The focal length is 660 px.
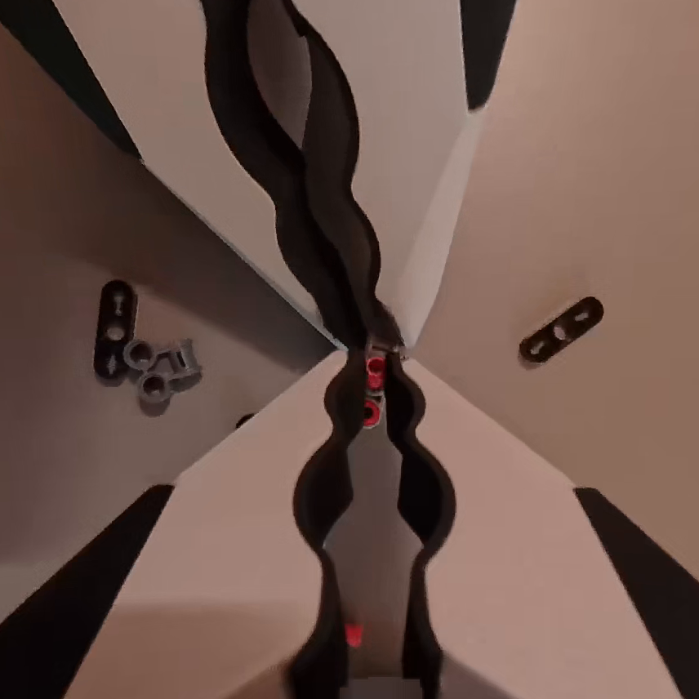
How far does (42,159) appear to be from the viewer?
163 mm

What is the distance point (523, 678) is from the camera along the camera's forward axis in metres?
0.064

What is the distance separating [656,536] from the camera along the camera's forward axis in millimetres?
171

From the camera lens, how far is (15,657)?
0.068 metres

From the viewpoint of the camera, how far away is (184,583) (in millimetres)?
77

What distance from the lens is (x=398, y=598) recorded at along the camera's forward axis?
16.6 centimetres

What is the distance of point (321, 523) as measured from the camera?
0.098 m

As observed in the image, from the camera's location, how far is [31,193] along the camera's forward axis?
163 mm
